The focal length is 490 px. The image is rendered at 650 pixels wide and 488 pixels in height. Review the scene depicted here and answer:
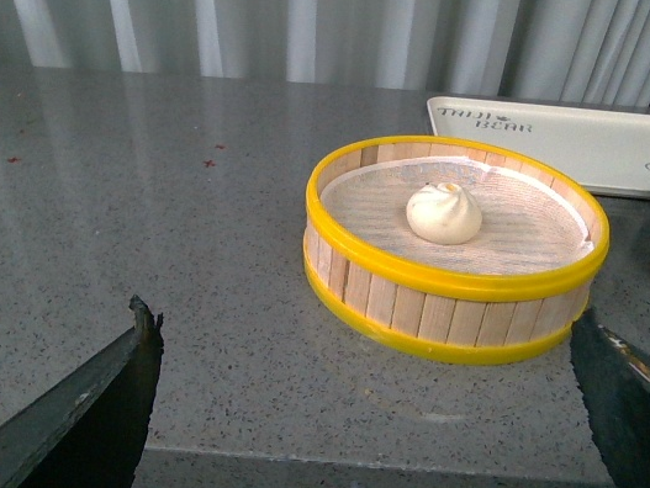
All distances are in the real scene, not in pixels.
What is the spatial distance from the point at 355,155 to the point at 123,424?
370 millimetres

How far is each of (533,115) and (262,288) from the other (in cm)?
56.8

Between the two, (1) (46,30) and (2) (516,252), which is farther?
(1) (46,30)

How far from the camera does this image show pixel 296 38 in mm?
769

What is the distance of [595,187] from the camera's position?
20.54 inches

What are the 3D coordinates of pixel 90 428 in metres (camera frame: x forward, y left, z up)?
(0.073, 0.035, -0.027)

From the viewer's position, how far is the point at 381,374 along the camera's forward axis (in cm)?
30.2

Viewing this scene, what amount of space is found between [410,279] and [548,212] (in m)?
0.185

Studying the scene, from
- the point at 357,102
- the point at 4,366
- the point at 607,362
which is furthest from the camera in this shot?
the point at 357,102

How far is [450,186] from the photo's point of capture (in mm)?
377

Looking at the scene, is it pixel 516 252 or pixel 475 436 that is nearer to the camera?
pixel 475 436

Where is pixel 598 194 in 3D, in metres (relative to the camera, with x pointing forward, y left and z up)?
(0.529, -0.294, 0.054)

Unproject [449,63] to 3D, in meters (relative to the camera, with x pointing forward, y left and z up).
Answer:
(0.800, -0.204, 0.296)

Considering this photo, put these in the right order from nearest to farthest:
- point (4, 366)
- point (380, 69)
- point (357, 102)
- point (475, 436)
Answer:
1. point (475, 436)
2. point (4, 366)
3. point (357, 102)
4. point (380, 69)

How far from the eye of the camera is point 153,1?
0.761 m

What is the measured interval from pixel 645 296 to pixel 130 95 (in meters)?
0.684

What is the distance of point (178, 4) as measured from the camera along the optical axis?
766 mm

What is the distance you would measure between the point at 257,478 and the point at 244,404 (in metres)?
0.039

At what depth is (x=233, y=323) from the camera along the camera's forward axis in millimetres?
330

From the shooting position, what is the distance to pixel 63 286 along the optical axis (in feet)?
1.153

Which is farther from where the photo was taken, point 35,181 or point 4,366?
point 35,181

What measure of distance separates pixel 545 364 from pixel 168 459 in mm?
233

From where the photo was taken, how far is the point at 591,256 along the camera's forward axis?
31.3 centimetres
